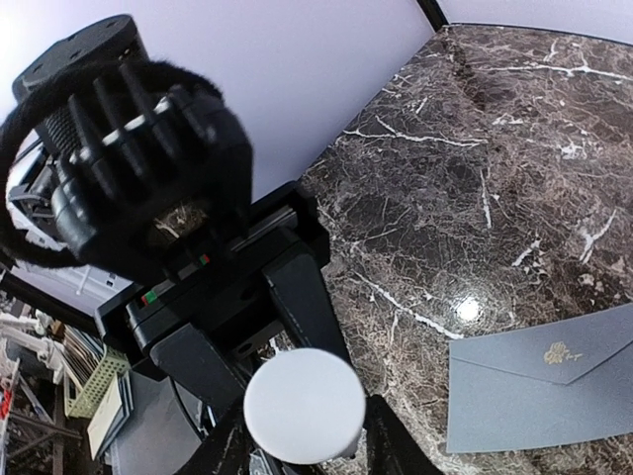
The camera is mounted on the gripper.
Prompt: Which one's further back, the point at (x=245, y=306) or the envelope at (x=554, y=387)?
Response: The envelope at (x=554, y=387)

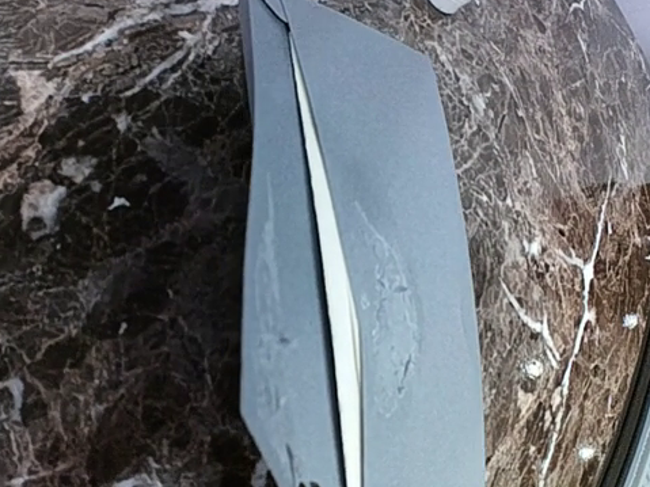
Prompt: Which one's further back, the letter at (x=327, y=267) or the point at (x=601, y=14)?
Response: The point at (x=601, y=14)

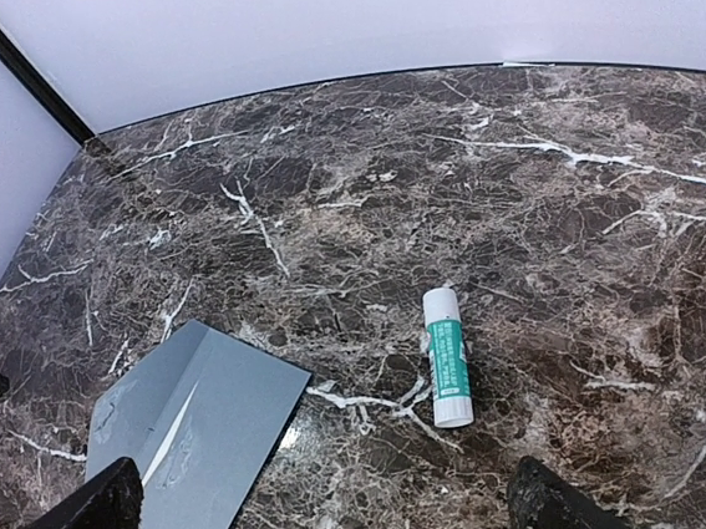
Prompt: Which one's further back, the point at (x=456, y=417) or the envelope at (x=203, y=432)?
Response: The envelope at (x=203, y=432)

